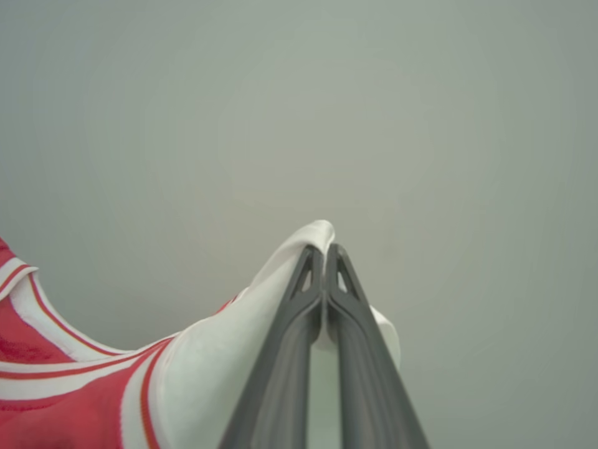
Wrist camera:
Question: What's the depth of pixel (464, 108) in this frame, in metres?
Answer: 0.329 m

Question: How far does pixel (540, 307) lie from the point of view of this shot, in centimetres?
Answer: 31.4 cm

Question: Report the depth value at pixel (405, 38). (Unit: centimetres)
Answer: 33.0 cm

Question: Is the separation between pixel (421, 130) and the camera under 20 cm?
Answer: no

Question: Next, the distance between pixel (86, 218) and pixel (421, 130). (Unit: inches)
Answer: 17.5 in

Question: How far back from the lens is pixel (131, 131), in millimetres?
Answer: 391 mm

